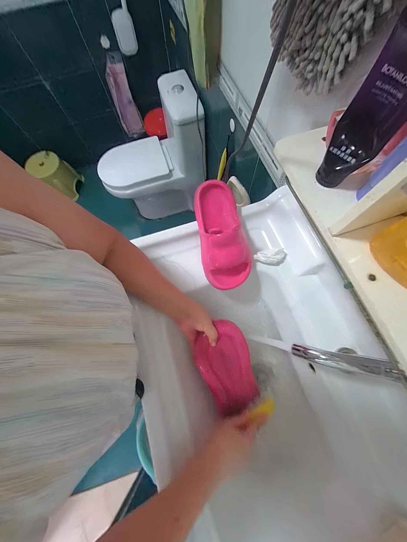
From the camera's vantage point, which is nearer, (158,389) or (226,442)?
(226,442)

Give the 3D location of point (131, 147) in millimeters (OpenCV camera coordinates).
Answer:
(-466, -799, 1247)

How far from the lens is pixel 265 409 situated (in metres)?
0.424

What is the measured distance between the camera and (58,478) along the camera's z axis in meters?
0.172

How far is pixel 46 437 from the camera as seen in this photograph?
0.551ft

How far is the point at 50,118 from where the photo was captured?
1401 millimetres

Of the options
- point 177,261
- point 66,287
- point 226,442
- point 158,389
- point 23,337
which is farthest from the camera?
point 177,261

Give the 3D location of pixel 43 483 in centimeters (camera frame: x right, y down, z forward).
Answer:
(-13.4, 17.8, 16.2)

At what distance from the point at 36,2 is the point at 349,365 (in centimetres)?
191.4

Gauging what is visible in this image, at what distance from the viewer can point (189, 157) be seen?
53.87 inches

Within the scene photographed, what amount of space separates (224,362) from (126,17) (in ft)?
6.147

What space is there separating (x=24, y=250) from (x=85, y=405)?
0.552 ft

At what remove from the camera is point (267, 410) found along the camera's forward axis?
42.5 cm

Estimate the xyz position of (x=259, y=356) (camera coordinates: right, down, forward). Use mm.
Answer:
(146, 224, 501)

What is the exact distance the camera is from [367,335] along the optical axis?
1.202 ft

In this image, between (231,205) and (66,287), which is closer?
(66,287)

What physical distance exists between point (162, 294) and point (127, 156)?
1.226 metres

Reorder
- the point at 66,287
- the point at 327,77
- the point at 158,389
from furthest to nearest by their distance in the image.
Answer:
the point at 158,389 → the point at 327,77 → the point at 66,287

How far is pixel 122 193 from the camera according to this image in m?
1.263

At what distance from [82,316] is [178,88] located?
47.66 inches

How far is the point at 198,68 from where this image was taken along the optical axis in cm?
70.0

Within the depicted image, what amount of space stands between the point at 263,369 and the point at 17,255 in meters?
0.528

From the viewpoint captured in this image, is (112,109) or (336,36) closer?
(336,36)
